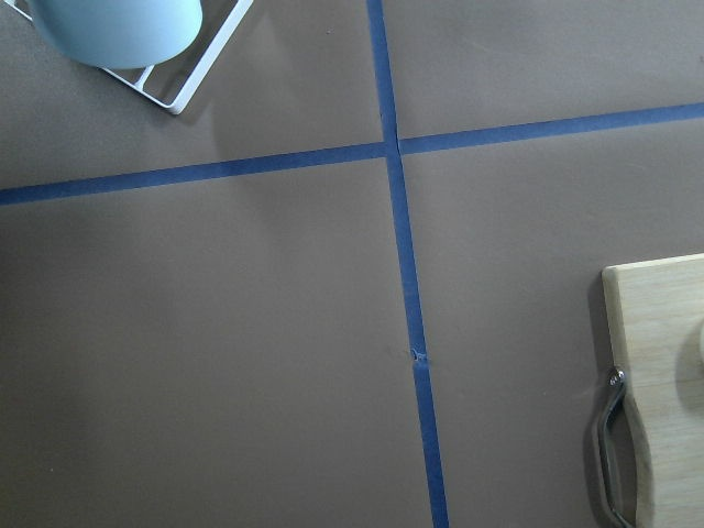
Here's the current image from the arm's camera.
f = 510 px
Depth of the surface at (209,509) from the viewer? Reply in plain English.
Close to 320 mm.
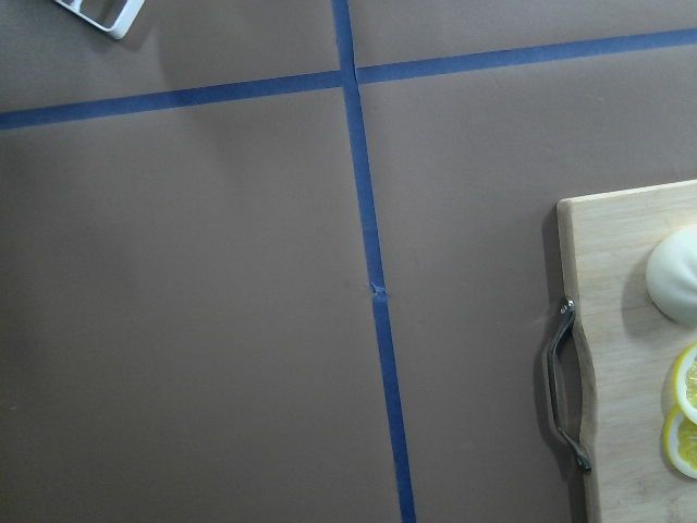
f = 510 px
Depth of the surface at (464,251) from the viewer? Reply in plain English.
Close to 326 mm.
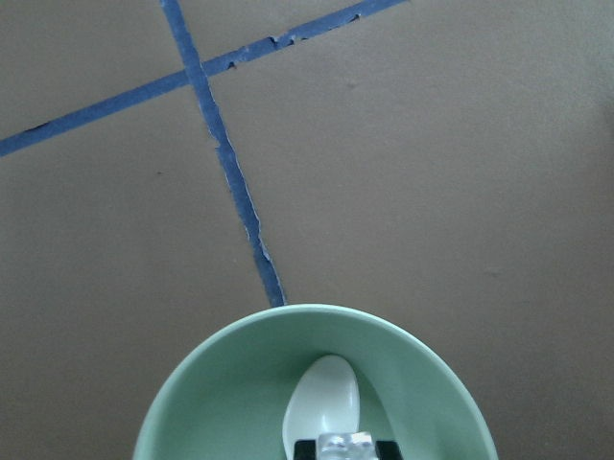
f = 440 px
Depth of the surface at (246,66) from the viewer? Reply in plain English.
Close to 255 mm.
